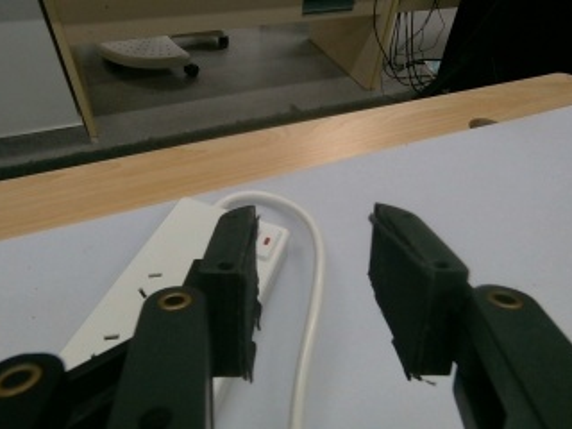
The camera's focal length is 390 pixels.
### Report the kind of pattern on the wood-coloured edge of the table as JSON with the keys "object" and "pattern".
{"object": "table edge", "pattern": "wood grain"}

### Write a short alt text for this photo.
A dark two-fingered gripper is held open above a table with a white extension lead on it.

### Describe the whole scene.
Two dark gripper fingers reach over a pale tabletop with a wood-coloured edge, where a white power strip and its cable lie. Beyond the table are a grey floor, wooden furniture, the base of something on casters and a tangle of dark cables.

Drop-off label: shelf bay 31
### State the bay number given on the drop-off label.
The drop-off label gives bay 31.

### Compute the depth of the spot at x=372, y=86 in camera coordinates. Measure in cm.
Roughly 175.5 cm.

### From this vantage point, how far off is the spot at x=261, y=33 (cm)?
Roughly 213.8 cm.

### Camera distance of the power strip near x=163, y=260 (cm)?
Roughly 24.7 cm.

